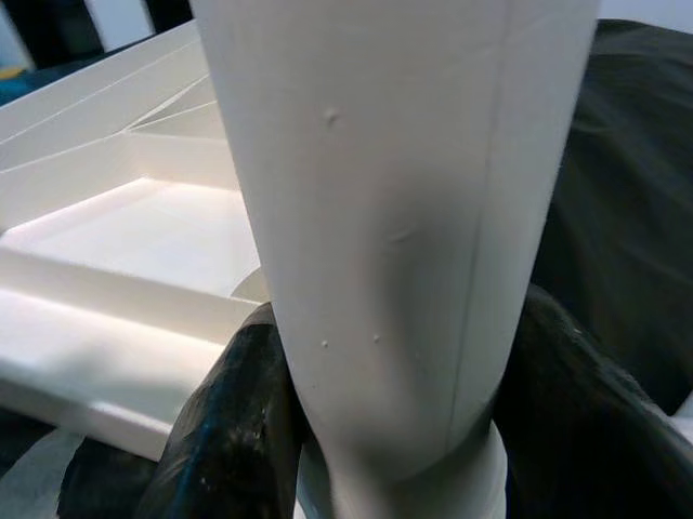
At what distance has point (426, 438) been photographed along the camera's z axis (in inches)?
2.47

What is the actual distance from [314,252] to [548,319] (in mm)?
38

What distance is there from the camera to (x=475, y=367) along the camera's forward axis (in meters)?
0.06

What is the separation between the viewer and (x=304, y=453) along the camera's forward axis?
0.07 meters

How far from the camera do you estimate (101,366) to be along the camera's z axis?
0.18m

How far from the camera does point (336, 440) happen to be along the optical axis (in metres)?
0.07

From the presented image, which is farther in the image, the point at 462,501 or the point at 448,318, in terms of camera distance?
the point at 462,501

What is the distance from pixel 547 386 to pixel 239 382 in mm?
43

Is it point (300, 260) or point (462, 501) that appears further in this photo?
point (462, 501)

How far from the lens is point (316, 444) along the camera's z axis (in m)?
0.07

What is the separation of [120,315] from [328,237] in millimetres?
180

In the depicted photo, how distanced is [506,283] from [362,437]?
3.0 cm

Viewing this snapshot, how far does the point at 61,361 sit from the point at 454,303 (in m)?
0.19

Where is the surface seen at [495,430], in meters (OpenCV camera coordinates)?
(0.025, 0.029, 0.072)

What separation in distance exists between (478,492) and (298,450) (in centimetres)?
3.3

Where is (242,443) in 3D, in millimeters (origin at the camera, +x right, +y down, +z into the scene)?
(-13, 24, 56)

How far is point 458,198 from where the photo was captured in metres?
0.05

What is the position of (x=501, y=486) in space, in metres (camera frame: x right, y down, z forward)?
(0.029, 0.043, 0.081)

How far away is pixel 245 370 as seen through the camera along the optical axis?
0.06 m

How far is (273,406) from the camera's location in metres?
0.06
